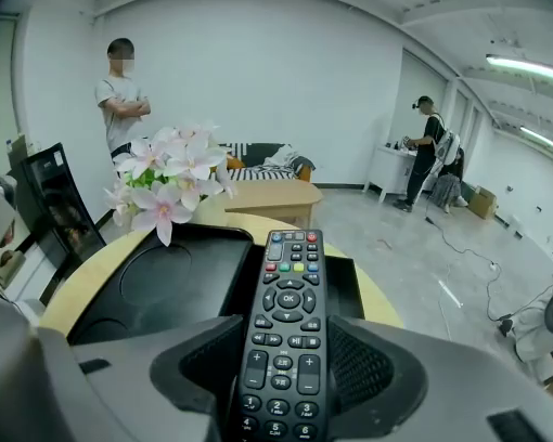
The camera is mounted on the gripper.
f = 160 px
Is the spot at pixel (201, 254) less than 4 inches from the camera?
Answer: No.
How far away does the spot at pixel (393, 160) sit from the point where this was shot? Use inches. A rough figure will do. Reply in plain English.
Answer: The depth is 77 inches.
The spot at pixel (391, 204) — depth? Use inches. A rough figure will do. Reply in plain English.
Answer: Close to 88 inches.
Say the depth of the spot at pixel (193, 199). Use inches. A rough figure will do. Reply in plain English.
Answer: Depth: 7 inches.
Which one's further back, the spot at pixel (229, 284) or the spot at pixel (367, 147)? Reply in plain English.
Answer: the spot at pixel (367, 147)
The spot at pixel (391, 204) from the spot at pixel (193, 199), distance? Use inches. A rough figure will do. Reply in plain English.
Answer: Looks like 110 inches.
How much distance separates the camera from the spot at pixel (300, 243)? Use inches. A rough figure will do. Reply in plain English.
Answer: Roughly 5 inches.
